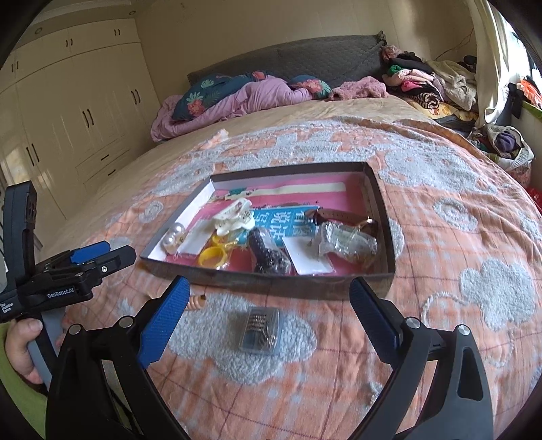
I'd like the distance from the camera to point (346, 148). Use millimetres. 461 mm or so.
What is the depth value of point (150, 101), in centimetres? That's 217.4 cm.
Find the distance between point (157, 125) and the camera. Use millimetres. 1465 mm.
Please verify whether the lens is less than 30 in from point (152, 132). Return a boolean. false
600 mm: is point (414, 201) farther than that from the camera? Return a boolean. false
